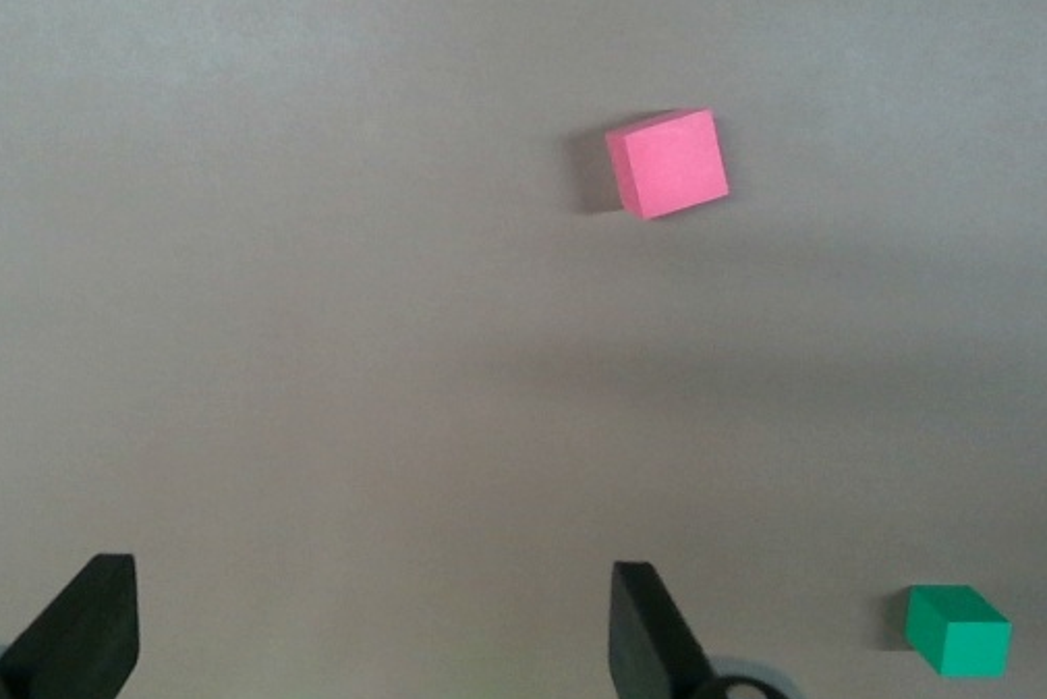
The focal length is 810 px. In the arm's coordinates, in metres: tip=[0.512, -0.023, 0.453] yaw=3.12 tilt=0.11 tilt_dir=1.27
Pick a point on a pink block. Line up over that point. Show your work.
Pink block: at (664, 154)
Spot straight below the gripper: (429, 270)
Gap right in the picture ≈ 0.159 m
Gap up in the picture ≈ 0.085 m
Picture right, in the arm's axes = (cos(yaw), sin(yaw)) = (cos(3.12), sin(3.12)) = (-1.000, 0.022)
Picture up, in the arm's axes = (-sin(yaw), cos(yaw)) = (-0.022, -1.000)
Move = gap right × picture right + gap up × picture up = 0.159 × (-1.000, 0.022) + 0.085 × (-0.022, -1.000) = (-0.161, -0.082) m
Target = tip + move = (0.512, -0.023) + (-0.161, -0.082) = (0.351, -0.105) m
Distance to move = √((-0.161)² + (-0.082)²) = 0.181 m
Lined up already (within 0.02 m)? 0.181 ≥ 0.02, so no
